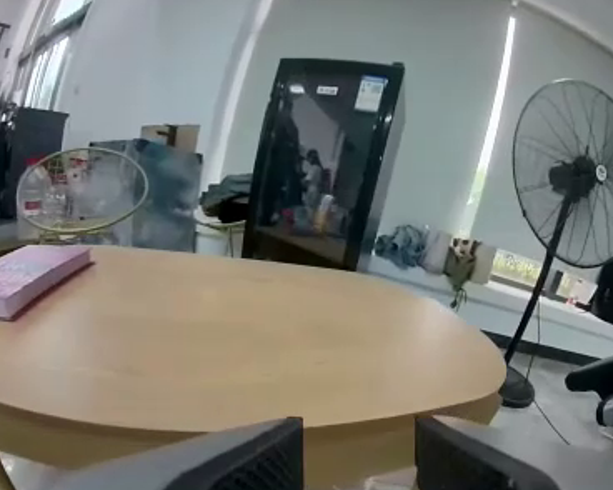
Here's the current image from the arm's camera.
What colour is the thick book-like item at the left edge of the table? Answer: Pink
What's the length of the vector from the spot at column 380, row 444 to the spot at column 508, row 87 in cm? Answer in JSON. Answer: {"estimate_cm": 217.0}
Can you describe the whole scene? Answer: The view looks across a rounded table in a room with pale walls and window blinds. Behind it stand a glass-fronted cabinet or fridge, some boxes and bags, and items of fabric along a ledge. A tall fan is on the right, and two dark gripper jaws show at the bottom.
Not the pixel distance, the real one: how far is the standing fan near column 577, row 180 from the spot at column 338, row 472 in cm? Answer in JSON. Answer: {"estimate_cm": 127.3}
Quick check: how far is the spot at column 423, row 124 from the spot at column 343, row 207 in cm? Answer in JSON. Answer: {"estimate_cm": 125.8}
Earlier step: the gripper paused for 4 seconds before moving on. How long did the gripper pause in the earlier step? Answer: 4 seconds
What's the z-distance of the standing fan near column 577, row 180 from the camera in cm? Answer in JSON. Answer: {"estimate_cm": 66.8}
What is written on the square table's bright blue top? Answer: The table is not square or blue; it has a rounded, light wood-coloured top.
